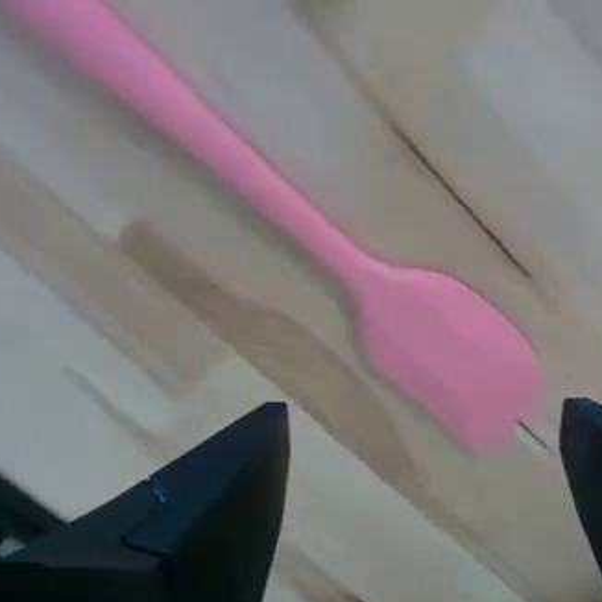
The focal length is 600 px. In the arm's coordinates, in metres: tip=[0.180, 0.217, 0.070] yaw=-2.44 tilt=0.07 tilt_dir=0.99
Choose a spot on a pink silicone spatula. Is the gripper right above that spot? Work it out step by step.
Pink silicone spatula: pixel (429, 348)
Spot straight below the gripper: (433, 288)
Offset right in the picture ≈ 0.000 m
Offset up in the picture ≈ -0.021 m
Picture right, in the arm's axes = (cos(yaw), sin(yaw)) = (cos(-2.44), sin(-2.44)) = (-0.764, -0.645)
Picture up, in the arm's axes = (-sin(yaw), cos(yaw)) = (0.645, -0.764)
Move = offset right × picture right + offset up × picture up = 0.000 × (-0.764, -0.645) + (-0.021) × (0.645, -0.764) = (-0.014, 0.016) m
Target = tip + move = (0.180, 0.217) + (-0.014, 0.016) = (0.166, 0.233) m
Distance to move = √((-0.014)² + 0.016²) = 0.021 m
Lined up (within 0.02 m)? 0.021 ≥ 0.02, so no
